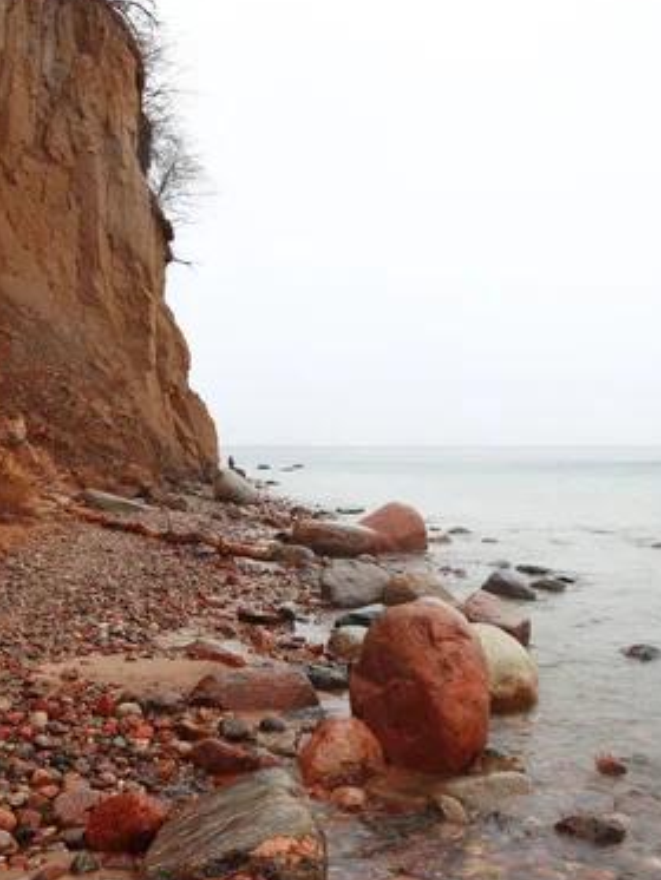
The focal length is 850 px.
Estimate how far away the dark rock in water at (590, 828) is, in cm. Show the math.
Endpoints: (555, 821), (626, 836)
Real span ≈ 34.1 cm
Apparent span = √((626 − 555)² + (836 − 821)²) = 73 px
Distance = focal length × real span / apparent span = 850 × 34.1 / 73 = 397.1 cm
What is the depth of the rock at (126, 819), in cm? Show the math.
Endpoints: (87, 818), (167, 817)
Real span ≈ 31.4 cm
Apparent span = √((167 − 87)² + (818 − 817)²) = 80 px
Distance = focal length × real span / apparent span = 850 × 31.4 / 80 = 333.6 cm
